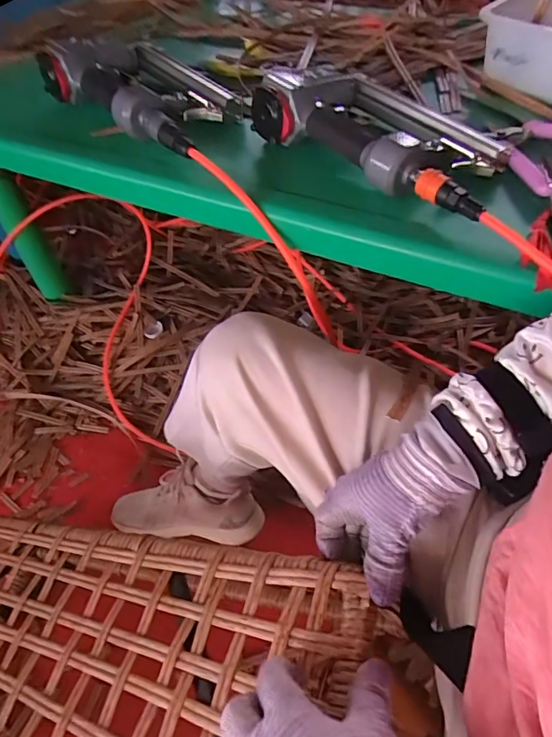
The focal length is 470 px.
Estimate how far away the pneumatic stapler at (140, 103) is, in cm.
57.4
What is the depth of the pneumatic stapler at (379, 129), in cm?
48.5
